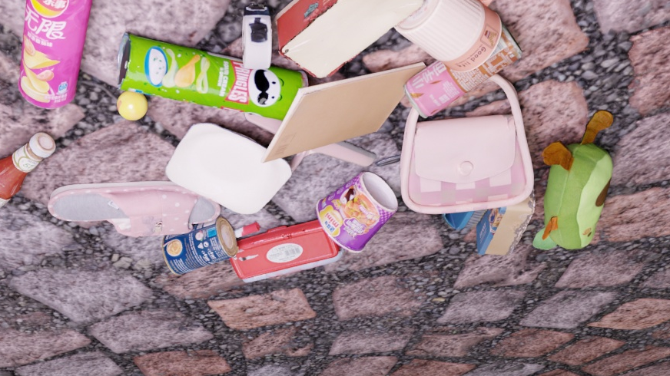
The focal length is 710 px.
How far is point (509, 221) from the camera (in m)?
1.19
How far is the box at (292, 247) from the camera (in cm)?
130.1
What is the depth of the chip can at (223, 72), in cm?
88.9
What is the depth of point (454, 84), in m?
0.89
